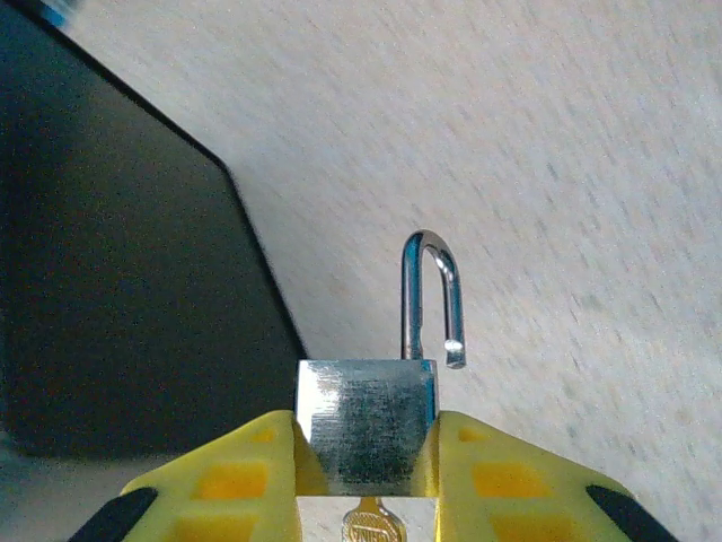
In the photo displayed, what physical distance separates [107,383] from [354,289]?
0.160 metres

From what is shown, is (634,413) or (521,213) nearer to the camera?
(634,413)

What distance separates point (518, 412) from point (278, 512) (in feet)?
0.577

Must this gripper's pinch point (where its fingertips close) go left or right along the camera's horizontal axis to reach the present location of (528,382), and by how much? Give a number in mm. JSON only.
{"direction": "right", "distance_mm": 79}

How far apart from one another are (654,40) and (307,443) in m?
0.279

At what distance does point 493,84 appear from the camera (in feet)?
0.898

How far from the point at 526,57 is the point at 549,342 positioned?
0.578 feet

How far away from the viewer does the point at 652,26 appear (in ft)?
0.790

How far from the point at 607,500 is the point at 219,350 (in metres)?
0.165

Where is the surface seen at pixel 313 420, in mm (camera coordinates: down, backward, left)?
(29, -87, 10)

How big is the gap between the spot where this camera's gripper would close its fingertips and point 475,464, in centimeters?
2.9

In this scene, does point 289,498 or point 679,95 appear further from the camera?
point 679,95

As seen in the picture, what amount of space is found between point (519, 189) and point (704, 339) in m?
0.112

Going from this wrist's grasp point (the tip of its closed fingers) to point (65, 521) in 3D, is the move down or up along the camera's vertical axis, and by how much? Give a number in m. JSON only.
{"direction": "down", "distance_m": 0.035}

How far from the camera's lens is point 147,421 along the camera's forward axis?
138 millimetres

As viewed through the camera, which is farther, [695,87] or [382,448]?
[695,87]

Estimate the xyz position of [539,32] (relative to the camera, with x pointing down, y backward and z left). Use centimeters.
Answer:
(-15.1, -27.1, -11.0)

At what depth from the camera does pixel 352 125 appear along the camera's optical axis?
0.313 metres

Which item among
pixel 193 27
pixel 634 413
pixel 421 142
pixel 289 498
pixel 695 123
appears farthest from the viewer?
pixel 193 27

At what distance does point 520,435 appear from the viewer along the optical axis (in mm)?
208

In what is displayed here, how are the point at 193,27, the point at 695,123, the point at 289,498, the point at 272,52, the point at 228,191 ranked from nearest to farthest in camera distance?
the point at 289,498 → the point at 695,123 → the point at 228,191 → the point at 272,52 → the point at 193,27

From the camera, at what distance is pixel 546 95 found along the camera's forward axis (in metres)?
0.256

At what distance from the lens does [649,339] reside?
0.197m

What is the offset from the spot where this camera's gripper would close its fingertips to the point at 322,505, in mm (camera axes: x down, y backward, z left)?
(90, -146, 23)

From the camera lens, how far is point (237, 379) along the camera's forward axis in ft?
0.634

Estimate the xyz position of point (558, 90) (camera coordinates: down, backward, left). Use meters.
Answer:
(-0.107, -0.253, -0.113)

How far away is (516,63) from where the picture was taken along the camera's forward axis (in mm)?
271
